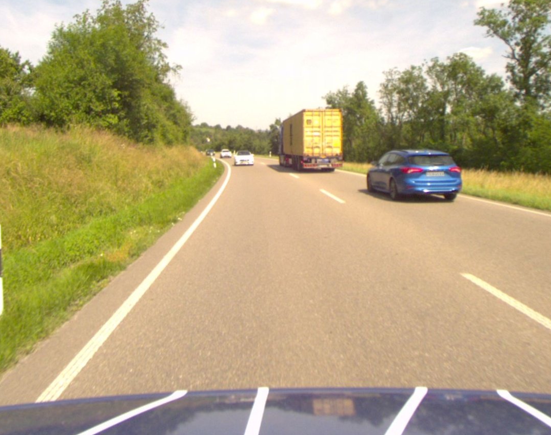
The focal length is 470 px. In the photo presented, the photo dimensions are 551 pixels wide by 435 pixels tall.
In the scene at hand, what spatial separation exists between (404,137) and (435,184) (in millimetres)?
63869

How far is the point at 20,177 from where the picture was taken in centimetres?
1057

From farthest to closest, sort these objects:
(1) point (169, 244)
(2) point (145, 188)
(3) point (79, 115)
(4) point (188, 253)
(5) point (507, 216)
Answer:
(3) point (79, 115) → (2) point (145, 188) → (5) point (507, 216) → (1) point (169, 244) → (4) point (188, 253)

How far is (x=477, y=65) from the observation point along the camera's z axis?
60771mm

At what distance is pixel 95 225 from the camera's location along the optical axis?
32.5 feet

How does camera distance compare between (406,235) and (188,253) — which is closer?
(188,253)

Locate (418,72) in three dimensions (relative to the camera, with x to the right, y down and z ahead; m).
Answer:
(20.74, -21.26, 66.36)

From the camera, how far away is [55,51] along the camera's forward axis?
28837 millimetres

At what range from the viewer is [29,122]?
2272 centimetres

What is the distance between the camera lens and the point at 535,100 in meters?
48.1

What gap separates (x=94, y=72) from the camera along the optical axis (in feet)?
76.2

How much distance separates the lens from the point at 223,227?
407 inches

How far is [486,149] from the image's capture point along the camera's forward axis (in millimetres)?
62519

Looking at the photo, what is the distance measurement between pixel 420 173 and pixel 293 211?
3416 millimetres

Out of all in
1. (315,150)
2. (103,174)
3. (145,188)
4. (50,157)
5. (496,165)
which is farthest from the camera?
(496,165)

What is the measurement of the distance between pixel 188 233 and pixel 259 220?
6.44ft

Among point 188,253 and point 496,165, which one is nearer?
point 188,253

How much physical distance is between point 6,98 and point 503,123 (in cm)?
4789

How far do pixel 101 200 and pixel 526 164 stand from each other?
1839 inches

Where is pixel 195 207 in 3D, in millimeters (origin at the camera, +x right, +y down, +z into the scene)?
(-2380, -345, 13648)

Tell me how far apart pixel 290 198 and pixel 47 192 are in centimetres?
758

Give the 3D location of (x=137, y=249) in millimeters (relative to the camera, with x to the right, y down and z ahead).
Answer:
(-2368, 520, 8040)
